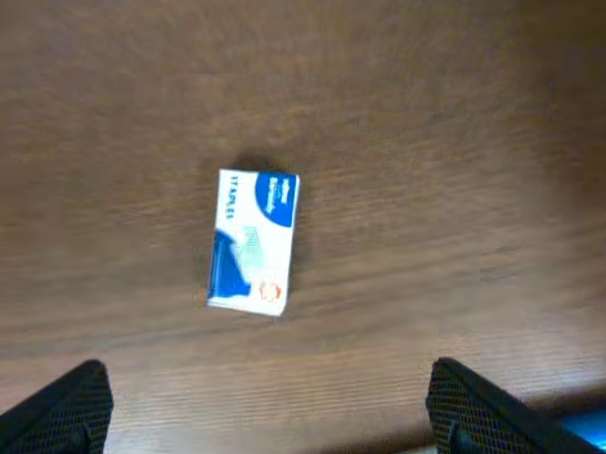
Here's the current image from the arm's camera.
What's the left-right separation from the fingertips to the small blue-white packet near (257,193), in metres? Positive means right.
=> -0.006
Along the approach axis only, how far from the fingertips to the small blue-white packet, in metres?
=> 0.079
